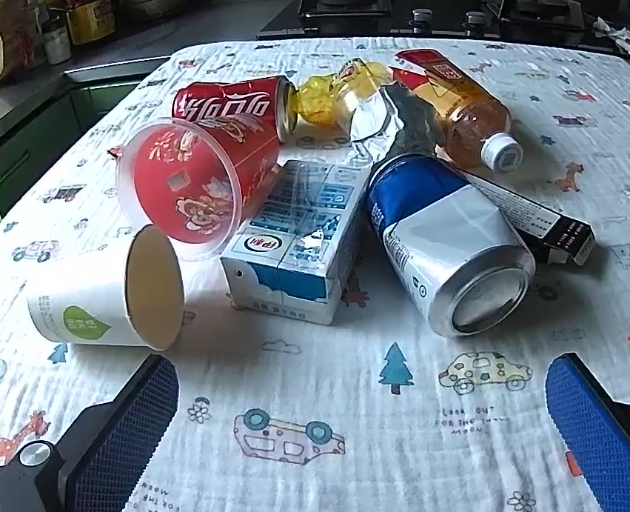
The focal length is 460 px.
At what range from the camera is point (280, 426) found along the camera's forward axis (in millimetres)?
219

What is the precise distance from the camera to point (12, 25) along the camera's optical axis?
0.740 metres

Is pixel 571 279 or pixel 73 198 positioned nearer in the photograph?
pixel 571 279

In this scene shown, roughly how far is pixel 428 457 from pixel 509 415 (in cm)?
4.8

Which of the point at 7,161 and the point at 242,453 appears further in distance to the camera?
the point at 7,161

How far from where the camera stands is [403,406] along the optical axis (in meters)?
0.220

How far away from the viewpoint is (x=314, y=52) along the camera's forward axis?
0.660 m

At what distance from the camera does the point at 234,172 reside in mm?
259

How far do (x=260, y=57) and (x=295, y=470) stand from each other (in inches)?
24.51

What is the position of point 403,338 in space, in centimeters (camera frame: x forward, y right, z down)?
(25.1, 4.9, 4.7)

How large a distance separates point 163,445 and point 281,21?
898mm

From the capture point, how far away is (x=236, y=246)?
0.850 ft

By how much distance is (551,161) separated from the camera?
37.0 centimetres

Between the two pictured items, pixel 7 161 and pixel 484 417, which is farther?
pixel 7 161

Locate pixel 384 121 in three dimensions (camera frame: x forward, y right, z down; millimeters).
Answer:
(312, 49, -96)

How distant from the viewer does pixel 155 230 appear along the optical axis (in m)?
0.257

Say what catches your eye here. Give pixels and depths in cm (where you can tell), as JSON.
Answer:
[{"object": "milk carton", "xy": [297, 238], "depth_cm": 26.1}, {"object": "red cola can", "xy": [230, 112]}]

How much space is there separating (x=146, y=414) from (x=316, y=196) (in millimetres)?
210
